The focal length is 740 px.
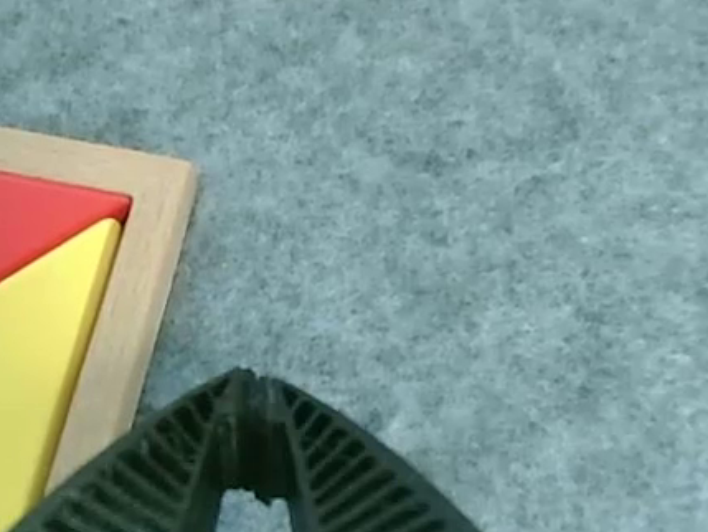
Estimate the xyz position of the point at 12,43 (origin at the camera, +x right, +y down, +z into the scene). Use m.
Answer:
(-0.079, -0.051, 0.167)

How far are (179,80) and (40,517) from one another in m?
0.104

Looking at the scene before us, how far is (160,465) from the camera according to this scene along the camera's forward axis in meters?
0.101

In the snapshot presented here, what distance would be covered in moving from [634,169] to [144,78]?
0.106 meters

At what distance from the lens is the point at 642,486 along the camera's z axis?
140mm

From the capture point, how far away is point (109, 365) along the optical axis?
0.139m

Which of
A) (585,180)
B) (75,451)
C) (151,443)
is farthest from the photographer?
(585,180)

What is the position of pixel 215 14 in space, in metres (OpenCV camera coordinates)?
(-0.032, -0.057, 0.167)

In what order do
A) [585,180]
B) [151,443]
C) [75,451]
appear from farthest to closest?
[585,180] > [75,451] > [151,443]

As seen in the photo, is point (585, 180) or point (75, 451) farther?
point (585, 180)

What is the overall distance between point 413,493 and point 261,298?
6.4 centimetres

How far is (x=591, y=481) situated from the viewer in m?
0.141

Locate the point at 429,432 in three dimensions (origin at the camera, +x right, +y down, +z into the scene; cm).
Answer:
(1.4, 3.1, 14.3)

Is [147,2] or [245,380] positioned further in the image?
[147,2]

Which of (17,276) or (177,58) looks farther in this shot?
(177,58)

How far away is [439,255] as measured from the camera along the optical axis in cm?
15.2

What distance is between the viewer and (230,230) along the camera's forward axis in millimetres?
154

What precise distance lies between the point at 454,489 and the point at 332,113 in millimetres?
81

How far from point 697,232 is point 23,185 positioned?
135 millimetres

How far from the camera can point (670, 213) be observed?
0.153m

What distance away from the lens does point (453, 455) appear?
0.466 ft

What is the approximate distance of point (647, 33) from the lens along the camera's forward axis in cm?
16.3
